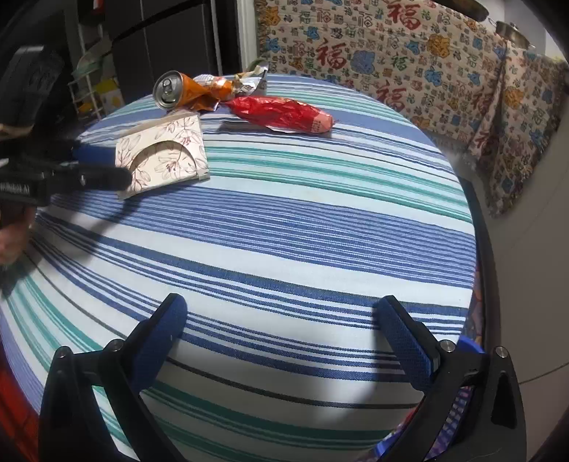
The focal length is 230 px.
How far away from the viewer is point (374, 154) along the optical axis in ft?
0.698

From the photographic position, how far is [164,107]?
0.230 metres

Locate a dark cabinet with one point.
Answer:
(167, 36)

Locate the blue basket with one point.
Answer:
[470,346]

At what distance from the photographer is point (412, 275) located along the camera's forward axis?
0.412 feet

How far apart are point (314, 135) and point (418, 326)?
0.696 ft

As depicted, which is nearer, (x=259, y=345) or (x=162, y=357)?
(x=162, y=357)

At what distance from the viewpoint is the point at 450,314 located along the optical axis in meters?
0.107

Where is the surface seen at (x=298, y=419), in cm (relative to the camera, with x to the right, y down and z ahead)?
(0.7, 8.6, 7.7)

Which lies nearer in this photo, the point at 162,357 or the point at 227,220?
the point at 162,357

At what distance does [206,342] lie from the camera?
3.87 inches

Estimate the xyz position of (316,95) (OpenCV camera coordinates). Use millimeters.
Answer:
(56, -230, 332)

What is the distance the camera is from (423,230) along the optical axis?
0.150 metres

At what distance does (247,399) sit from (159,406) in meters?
0.047

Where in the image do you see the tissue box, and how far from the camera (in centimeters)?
(163, 156), 16.1 centimeters

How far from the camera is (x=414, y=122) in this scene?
725mm

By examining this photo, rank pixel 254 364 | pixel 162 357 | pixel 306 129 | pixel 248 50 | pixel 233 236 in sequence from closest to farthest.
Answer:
pixel 162 357
pixel 254 364
pixel 233 236
pixel 306 129
pixel 248 50

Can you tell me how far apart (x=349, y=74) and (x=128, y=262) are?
2.975ft

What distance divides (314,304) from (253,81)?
25.1cm

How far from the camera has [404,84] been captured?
2.039 feet
